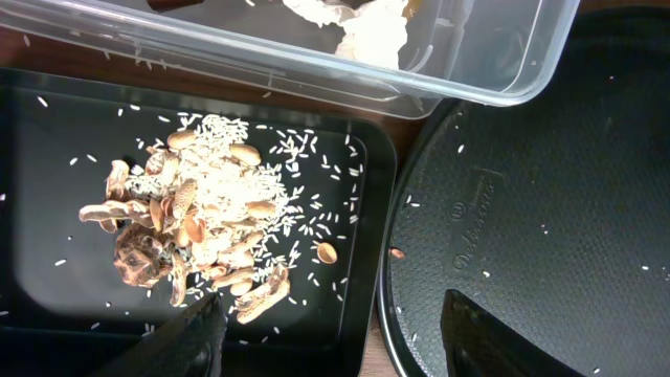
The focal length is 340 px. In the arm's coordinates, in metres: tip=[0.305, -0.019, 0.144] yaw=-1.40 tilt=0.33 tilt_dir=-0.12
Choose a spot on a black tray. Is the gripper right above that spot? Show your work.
Black tray: pixel (54, 298)
Going straight down, the gripper lands at: (314, 207)
Error right in the picture ≈ -0.180 m
Error up in the picture ≈ -0.063 m
Picture right, in the arm's axes = (cos(yaw), sin(yaw)) = (cos(-1.40), sin(-1.40)) = (0.170, -0.985)
Picture up, in the arm's axes = (-sin(yaw), cos(yaw)) = (0.985, 0.170)
Move = error right × picture right + error up × picture up = -0.180 × (0.170, -0.985) + (-0.063) × (0.985, 0.170) = (-0.093, 0.167) m
Goal = tip + move = (0.305, -0.019) + (-0.093, 0.167) = (0.212, 0.148) m
Length of the move = √((-0.093)² + 0.167²) = 0.191 m
Lined up (within 0.02 m)? 0.191 ≥ 0.02, so no
